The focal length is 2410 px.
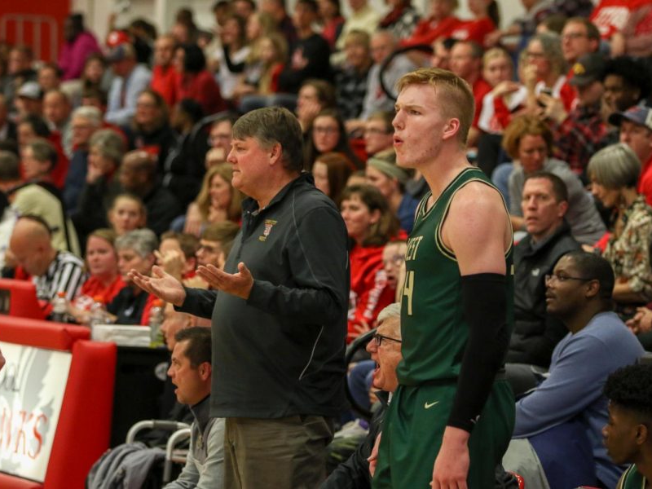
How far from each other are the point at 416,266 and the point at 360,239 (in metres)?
9.29

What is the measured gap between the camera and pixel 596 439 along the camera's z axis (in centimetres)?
1103

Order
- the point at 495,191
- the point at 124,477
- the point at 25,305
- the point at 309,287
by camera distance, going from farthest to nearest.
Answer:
the point at 25,305, the point at 124,477, the point at 309,287, the point at 495,191

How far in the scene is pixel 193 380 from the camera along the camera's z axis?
11525 millimetres

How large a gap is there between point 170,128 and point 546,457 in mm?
16200

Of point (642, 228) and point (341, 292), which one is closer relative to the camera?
point (341, 292)

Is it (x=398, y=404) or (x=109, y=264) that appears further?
(x=109, y=264)

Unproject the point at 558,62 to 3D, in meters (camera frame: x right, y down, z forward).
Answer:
(1.95, -1.52, 20.17)

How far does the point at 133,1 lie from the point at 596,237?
28.1 m

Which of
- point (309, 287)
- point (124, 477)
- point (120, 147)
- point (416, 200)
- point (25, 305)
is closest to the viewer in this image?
point (309, 287)

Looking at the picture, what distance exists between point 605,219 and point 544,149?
69cm

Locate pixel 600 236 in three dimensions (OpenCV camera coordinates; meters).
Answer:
(1.79, -0.05, 15.72)

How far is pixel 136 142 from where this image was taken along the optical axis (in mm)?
27316

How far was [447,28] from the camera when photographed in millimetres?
25951

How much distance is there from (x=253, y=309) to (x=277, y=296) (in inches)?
22.4

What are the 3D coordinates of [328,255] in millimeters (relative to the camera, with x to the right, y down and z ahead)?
(11, 43, 9453)

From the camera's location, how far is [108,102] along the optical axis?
105 feet

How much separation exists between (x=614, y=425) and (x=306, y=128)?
41.7 ft

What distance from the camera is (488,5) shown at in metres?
26.0

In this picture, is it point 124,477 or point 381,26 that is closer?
point 124,477

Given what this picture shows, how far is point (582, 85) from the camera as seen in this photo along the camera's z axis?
1829 centimetres

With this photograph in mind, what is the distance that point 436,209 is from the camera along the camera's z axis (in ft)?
24.2

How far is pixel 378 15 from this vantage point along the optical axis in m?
29.3
